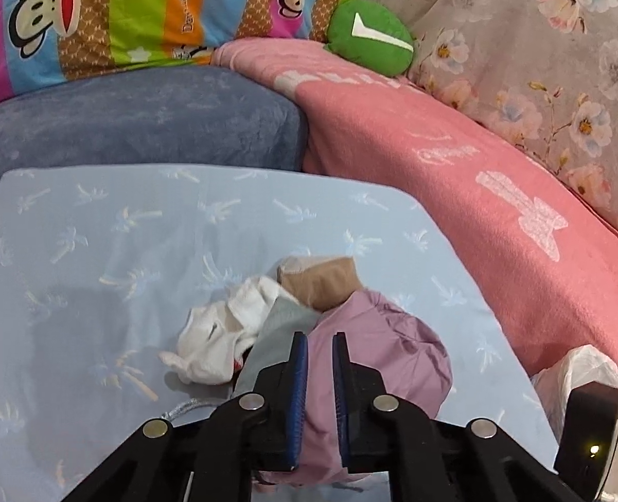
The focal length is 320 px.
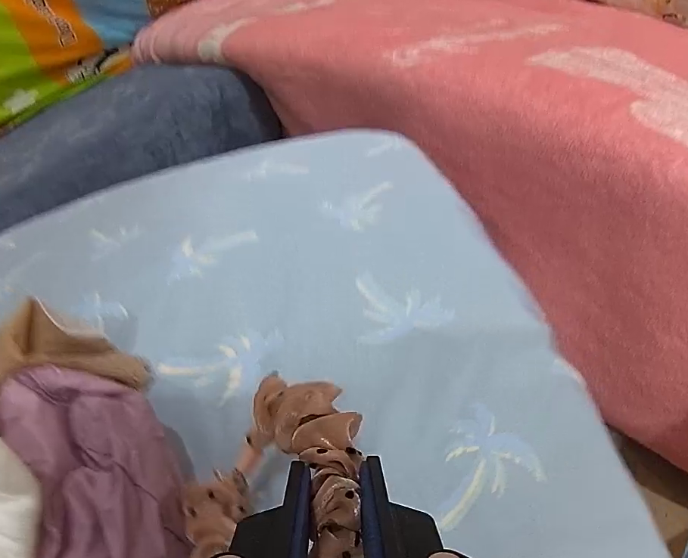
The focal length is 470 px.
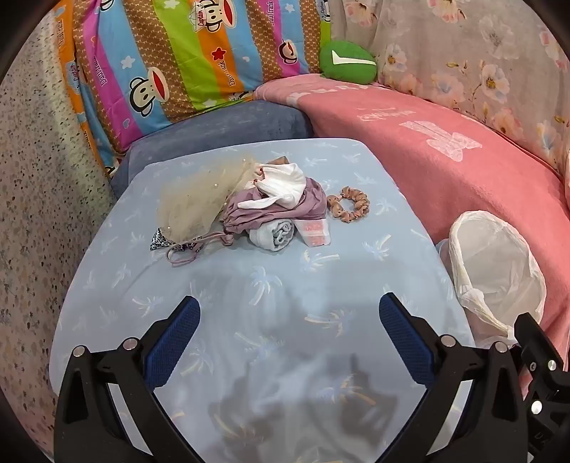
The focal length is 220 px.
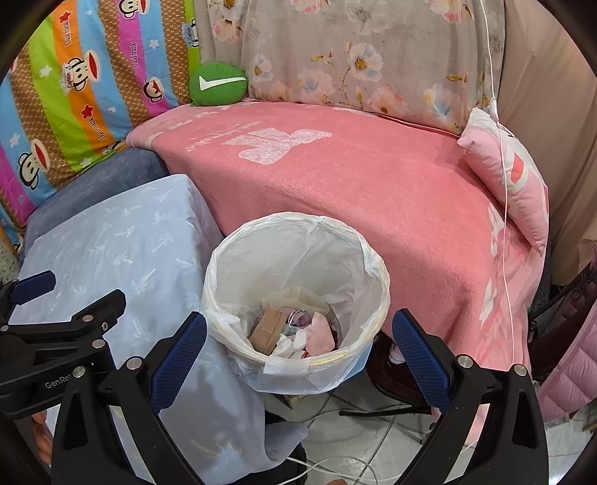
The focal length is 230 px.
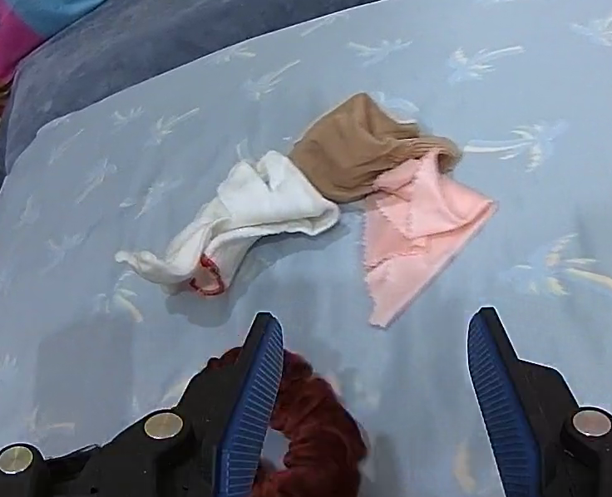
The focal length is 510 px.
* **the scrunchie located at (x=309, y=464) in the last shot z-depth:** 18 cm
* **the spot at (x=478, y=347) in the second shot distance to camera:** 19 cm
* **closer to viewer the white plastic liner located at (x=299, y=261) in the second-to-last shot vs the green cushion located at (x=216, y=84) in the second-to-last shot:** the white plastic liner
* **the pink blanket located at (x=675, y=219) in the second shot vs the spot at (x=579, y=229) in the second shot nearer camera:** the pink blanket located at (x=675, y=219) in the second shot
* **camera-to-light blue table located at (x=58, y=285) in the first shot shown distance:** 22 cm
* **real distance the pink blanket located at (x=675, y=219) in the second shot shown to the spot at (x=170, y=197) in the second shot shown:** 34 cm
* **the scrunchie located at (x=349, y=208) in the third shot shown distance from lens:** 35 cm
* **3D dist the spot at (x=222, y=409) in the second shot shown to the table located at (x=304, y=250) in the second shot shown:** 10 cm
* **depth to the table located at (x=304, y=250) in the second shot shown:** 26 cm
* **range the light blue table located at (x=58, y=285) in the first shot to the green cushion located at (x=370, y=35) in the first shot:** 120 cm
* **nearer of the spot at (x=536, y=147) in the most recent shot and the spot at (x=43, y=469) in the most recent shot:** the spot at (x=43, y=469) in the most recent shot
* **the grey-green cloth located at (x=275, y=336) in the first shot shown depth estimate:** 20 cm
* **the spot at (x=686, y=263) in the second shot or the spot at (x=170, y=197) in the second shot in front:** the spot at (x=686, y=263) in the second shot
